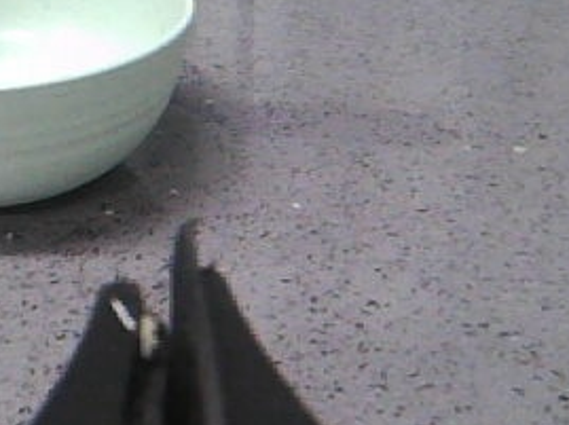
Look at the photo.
[INFO] the spot at (89,45) range from camera: 37 cm
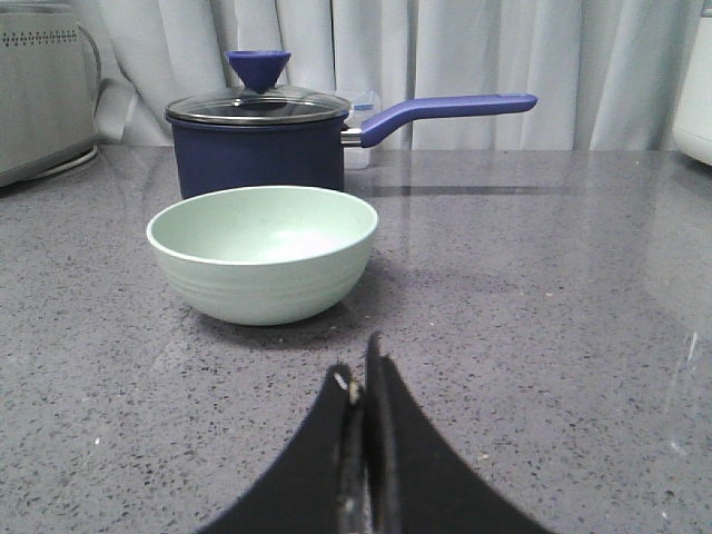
[INFO] the spot at (210,176) range from camera: 47 cm
